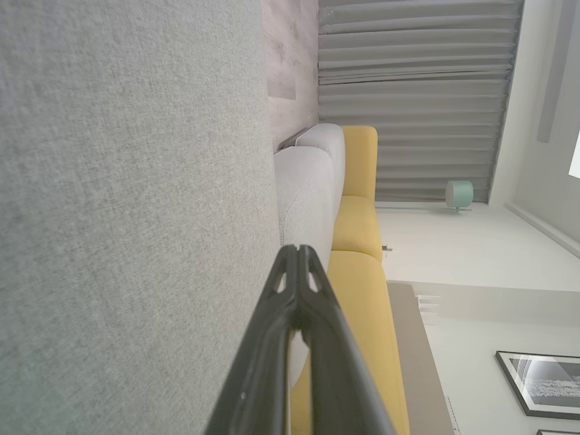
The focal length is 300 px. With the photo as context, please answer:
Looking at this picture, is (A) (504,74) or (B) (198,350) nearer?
(B) (198,350)

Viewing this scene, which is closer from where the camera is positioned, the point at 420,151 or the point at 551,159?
the point at 551,159

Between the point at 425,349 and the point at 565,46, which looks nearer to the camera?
the point at 425,349

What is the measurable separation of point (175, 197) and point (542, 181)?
3808 mm

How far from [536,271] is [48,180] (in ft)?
8.822

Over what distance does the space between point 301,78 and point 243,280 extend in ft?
8.102

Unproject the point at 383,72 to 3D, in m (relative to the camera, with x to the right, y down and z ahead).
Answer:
(1.022, -1.591, 3.271)

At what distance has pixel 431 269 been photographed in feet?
6.989

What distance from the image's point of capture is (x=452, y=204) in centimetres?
307.6

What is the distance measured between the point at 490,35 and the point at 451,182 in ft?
5.039

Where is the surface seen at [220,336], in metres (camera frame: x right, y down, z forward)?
(-0.053, 0.091, 0.223)

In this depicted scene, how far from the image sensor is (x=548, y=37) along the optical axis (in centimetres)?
282.0

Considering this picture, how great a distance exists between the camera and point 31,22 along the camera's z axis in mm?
97

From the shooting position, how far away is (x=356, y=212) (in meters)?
2.386

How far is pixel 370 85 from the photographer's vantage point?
3.339 metres

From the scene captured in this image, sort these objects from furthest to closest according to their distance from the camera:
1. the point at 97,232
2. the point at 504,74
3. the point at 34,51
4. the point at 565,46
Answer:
the point at 504,74 → the point at 565,46 → the point at 97,232 → the point at 34,51

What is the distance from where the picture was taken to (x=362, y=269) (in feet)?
5.192

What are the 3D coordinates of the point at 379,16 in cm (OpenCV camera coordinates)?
(92.7, -209.8, 310.1)

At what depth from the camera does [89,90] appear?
118 mm

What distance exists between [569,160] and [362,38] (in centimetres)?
232.4

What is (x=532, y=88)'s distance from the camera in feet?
9.811

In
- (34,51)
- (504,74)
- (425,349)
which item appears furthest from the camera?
(504,74)

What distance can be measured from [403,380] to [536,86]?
339.1cm
